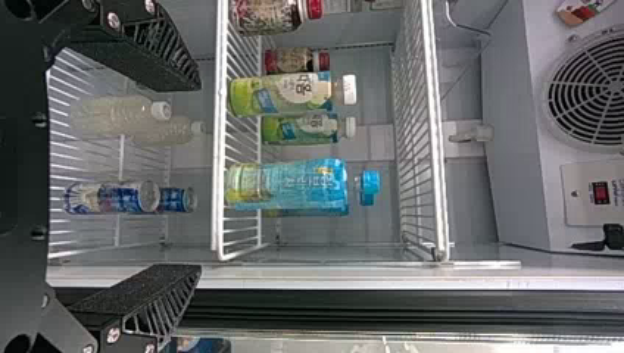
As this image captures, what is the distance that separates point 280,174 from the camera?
42.3cm

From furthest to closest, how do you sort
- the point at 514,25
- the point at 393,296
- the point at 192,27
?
the point at 192,27
the point at 514,25
the point at 393,296

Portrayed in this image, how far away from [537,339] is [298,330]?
197 mm

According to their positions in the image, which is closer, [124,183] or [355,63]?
[124,183]

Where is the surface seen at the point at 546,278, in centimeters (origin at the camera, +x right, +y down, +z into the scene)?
(23.0, 10.4, 31.8)

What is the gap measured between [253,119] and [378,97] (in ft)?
1.053

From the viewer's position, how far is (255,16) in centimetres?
46.3

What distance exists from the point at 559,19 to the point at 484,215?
38.8cm

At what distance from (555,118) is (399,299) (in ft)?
1.382

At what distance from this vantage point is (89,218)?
1.924 ft

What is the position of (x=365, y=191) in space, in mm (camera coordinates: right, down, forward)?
(65, 22, 427)

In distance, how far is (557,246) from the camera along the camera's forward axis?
1.646 feet

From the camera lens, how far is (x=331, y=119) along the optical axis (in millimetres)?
584

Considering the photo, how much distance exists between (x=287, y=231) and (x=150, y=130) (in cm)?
36.1

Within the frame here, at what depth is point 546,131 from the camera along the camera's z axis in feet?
1.687

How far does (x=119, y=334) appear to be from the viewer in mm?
103

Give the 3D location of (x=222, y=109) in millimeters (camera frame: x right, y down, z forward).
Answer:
(-125, -88, 426)

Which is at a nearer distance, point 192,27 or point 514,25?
point 514,25

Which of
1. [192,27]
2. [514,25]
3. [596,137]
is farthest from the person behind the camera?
[192,27]

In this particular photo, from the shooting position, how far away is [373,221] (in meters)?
0.729

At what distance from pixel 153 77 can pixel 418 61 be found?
417 mm

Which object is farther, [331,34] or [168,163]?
[168,163]

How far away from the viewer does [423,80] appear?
45.8 cm
